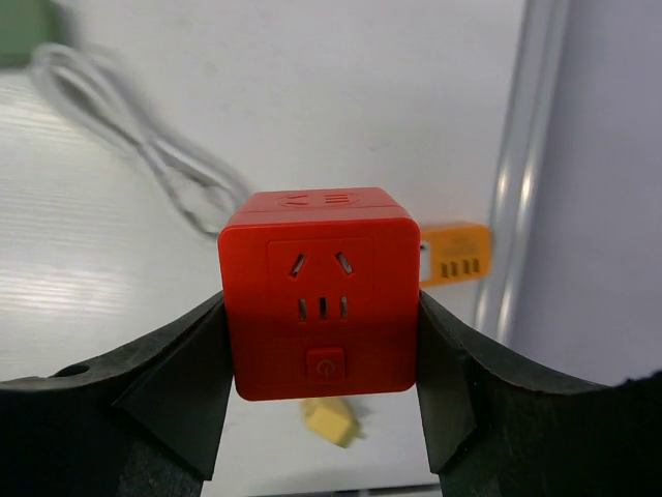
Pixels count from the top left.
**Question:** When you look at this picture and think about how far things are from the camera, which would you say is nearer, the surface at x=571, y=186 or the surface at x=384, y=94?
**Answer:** the surface at x=384, y=94

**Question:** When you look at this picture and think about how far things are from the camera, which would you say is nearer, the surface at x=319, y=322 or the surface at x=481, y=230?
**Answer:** the surface at x=319, y=322

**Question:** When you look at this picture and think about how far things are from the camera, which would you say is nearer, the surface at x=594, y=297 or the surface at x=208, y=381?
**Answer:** the surface at x=208, y=381

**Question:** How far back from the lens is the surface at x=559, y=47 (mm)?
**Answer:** approx. 405 millimeters

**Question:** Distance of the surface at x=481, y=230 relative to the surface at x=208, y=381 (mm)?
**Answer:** approx. 306 millimeters

